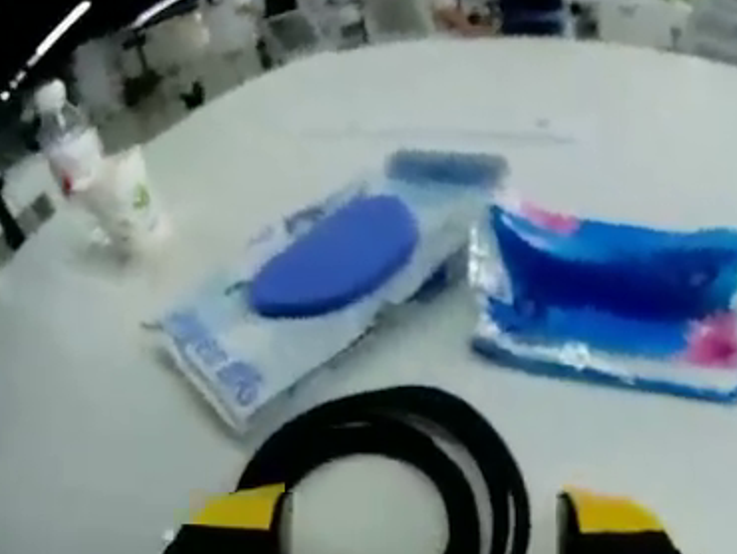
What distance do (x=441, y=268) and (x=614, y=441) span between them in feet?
0.375

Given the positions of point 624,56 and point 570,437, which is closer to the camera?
point 570,437

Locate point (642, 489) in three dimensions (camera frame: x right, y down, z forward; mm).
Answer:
(93, 73, 110)

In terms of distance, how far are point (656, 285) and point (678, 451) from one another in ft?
0.241

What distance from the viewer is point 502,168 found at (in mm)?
243

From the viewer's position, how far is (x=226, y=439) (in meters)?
0.170

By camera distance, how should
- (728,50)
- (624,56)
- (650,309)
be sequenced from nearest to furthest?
(650,309), (624,56), (728,50)

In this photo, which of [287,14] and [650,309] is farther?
[287,14]

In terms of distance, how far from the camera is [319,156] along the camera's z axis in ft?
1.285

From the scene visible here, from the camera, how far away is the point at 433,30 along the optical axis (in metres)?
2.188

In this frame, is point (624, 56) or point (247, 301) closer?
point (247, 301)

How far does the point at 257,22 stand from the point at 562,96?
3.434 metres

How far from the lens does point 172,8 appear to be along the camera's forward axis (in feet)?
13.621

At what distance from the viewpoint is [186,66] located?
4.214m

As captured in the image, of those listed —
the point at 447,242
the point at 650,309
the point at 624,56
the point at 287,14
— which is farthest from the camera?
the point at 287,14

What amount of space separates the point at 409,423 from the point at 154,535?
12.1 centimetres

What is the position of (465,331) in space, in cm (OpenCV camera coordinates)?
(4.4, 2.5, 18.7)

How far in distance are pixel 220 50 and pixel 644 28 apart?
10.646 feet

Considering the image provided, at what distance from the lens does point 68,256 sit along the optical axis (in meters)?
0.396

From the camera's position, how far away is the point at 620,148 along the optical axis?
29.6 cm

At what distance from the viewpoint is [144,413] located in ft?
0.630

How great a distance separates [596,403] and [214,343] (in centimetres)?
17.3

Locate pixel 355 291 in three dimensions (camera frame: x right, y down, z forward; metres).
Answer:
(-0.006, 0.007, 0.207)
